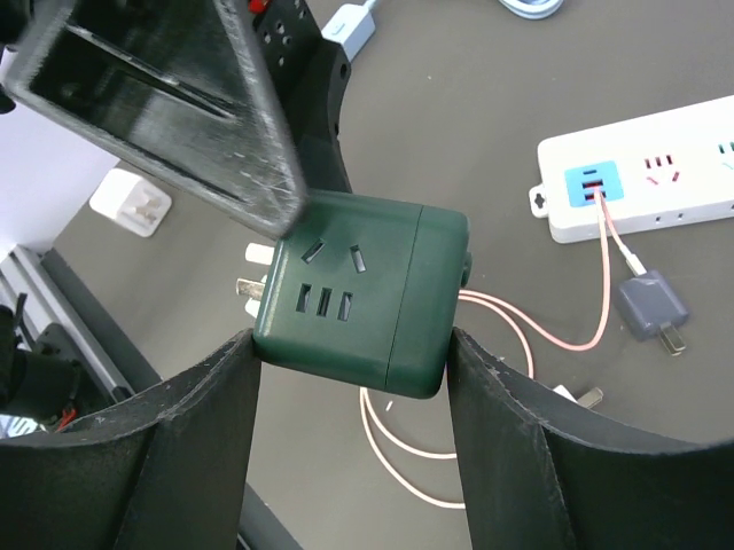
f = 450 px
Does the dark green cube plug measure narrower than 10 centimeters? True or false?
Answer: True
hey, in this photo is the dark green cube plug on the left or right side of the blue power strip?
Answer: Left
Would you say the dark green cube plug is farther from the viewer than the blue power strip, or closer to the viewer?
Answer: Closer
